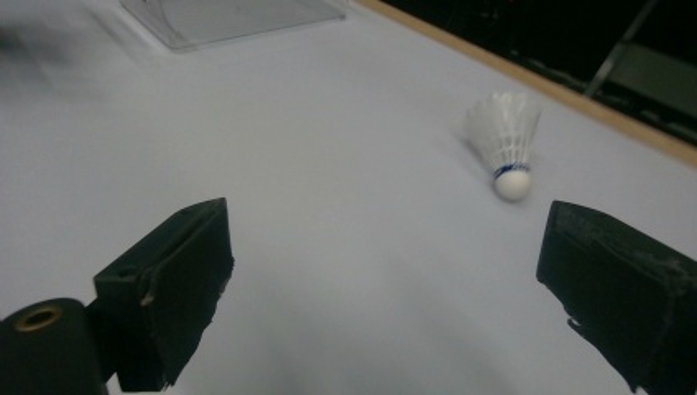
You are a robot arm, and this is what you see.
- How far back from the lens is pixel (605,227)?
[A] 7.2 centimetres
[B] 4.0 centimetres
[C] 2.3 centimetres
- A
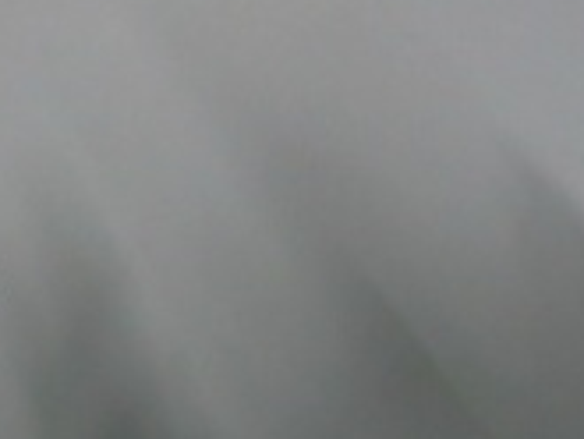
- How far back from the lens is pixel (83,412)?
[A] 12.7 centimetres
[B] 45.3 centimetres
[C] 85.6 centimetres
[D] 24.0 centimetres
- A
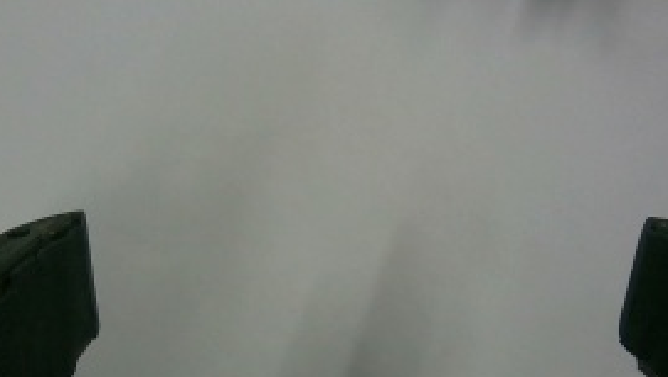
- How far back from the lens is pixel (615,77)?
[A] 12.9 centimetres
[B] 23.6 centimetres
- B
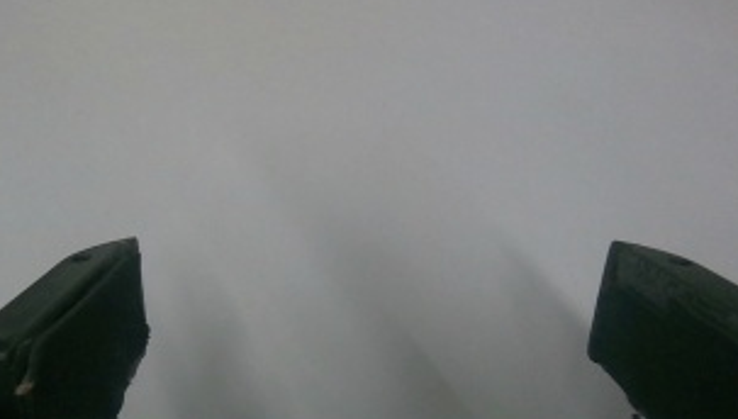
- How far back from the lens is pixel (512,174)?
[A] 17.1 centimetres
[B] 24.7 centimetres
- A
